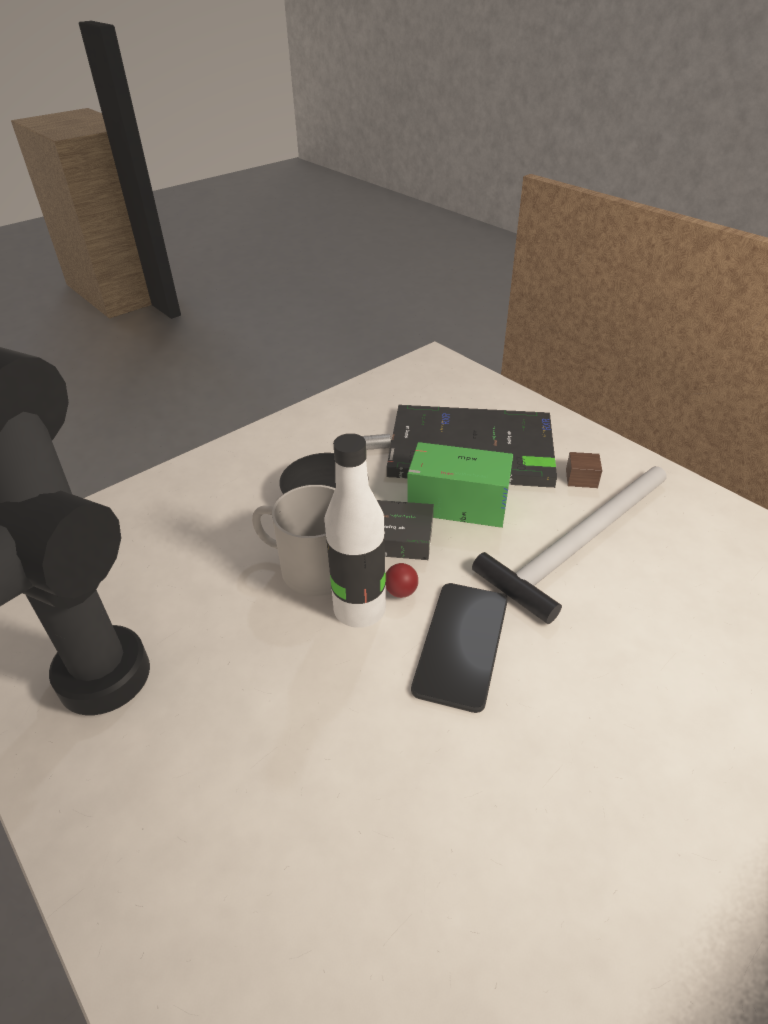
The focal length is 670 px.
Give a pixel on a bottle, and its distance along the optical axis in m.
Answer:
(355, 538), 0.655 m

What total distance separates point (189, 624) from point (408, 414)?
0.467 meters

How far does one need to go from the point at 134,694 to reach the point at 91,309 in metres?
3.161

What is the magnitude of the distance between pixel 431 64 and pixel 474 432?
390.8 centimetres

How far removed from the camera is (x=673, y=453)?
1.211 m

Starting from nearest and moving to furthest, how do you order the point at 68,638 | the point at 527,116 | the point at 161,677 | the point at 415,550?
the point at 68,638 < the point at 161,677 < the point at 415,550 < the point at 527,116

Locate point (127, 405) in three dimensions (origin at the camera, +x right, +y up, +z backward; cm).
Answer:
(-102.5, 42.6, -268.3)

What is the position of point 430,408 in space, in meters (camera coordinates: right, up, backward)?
(0.072, 0.161, -1.041)

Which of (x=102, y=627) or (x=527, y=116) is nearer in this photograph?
(x=102, y=627)

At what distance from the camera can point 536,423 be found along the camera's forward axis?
1.006 metres

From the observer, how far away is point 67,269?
11.252ft

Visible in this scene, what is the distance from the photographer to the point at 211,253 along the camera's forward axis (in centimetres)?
387.5

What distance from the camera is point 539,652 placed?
718mm

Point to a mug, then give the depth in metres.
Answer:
[298,550], 0.736 metres

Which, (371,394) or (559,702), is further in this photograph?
(371,394)

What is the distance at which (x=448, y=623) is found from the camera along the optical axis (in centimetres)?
73.9

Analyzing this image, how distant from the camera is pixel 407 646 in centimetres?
72.7

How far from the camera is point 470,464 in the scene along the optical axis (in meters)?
0.850

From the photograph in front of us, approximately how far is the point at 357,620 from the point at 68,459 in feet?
6.689
